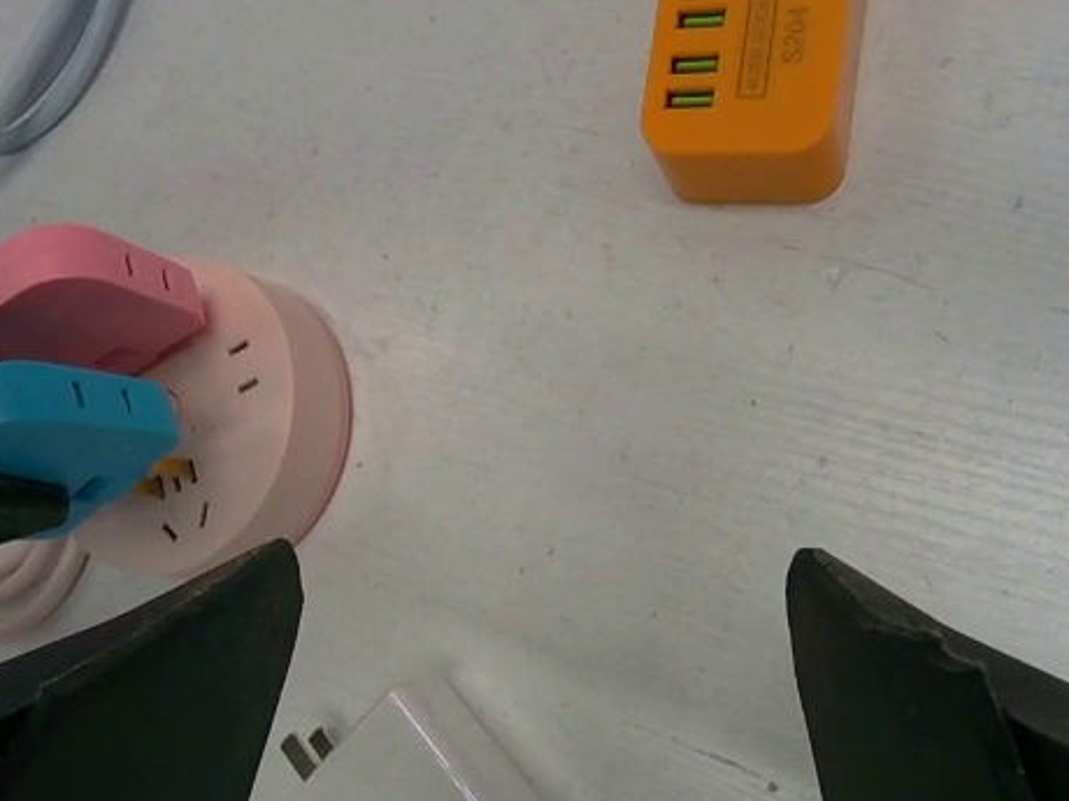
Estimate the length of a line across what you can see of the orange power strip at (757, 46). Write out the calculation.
Actual size ≈ 5.1 cm
Edges: (656, 34), (857, 58)
Size in the image = sqrt((857 - 656)^2 + (58 - 34)^2) = 202 px
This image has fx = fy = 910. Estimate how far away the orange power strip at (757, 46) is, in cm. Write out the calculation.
Distance from the camera = focal length * actual size / size in the image = 910 * 5.1 / 202 = 23.0 cm
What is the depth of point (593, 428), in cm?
25.8
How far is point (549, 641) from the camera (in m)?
0.254
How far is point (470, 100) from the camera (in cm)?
28.9
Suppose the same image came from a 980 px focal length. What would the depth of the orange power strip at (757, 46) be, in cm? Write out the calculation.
Distance from the camera = focal length * actual size / size in the image = 980 * 5.1 / 202 = 24.7 cm
